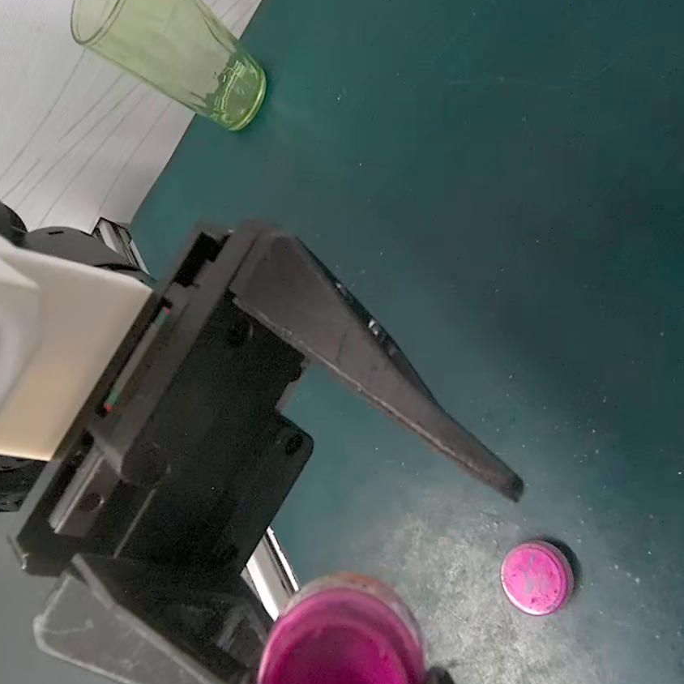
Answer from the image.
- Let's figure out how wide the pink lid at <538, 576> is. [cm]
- approximately 3.4 cm
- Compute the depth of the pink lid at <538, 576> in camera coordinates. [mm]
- approximately 274 mm
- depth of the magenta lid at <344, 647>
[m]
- approximately 0.091 m
